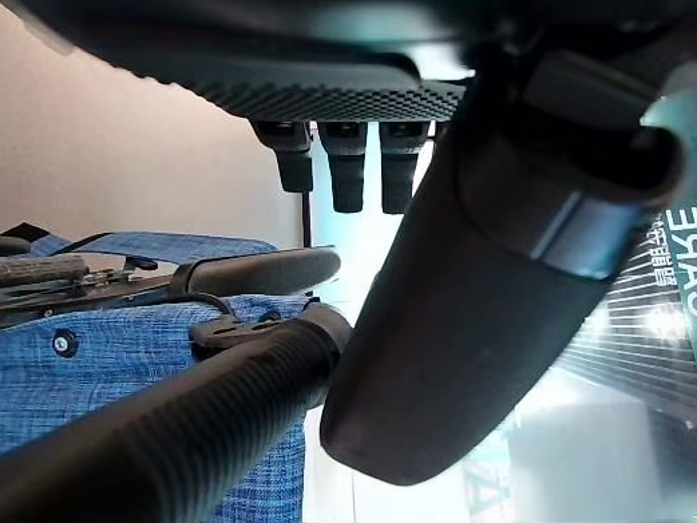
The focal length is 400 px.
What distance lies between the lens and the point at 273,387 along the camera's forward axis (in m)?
0.07

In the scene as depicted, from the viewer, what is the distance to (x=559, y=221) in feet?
0.15

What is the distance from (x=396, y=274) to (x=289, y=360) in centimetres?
3.2

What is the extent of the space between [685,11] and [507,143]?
0.071ft

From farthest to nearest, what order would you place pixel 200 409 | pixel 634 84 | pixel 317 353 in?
pixel 317 353
pixel 200 409
pixel 634 84

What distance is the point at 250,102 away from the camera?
0.237ft

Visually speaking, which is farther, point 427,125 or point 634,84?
point 427,125

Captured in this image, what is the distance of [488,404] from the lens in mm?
63

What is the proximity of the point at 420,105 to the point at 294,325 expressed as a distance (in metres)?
0.05

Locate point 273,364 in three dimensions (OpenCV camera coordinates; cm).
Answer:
(-1.4, 1.9, 7.7)

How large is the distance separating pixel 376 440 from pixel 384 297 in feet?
0.09

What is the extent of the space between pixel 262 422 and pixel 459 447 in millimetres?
34

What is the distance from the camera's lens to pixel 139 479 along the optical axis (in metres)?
0.05

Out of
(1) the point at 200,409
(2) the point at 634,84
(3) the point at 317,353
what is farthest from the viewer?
(3) the point at 317,353

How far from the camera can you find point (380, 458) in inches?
2.93

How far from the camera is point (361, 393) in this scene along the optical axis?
0.07 metres

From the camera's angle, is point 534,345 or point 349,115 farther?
point 349,115

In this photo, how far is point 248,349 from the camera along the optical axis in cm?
8.0

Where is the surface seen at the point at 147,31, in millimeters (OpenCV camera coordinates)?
(-24, -28, 50)

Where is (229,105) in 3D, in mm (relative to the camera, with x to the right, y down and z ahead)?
(-21, -28, 74)

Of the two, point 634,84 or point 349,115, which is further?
point 349,115

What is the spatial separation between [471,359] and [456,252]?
0.02 m

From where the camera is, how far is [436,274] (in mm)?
55
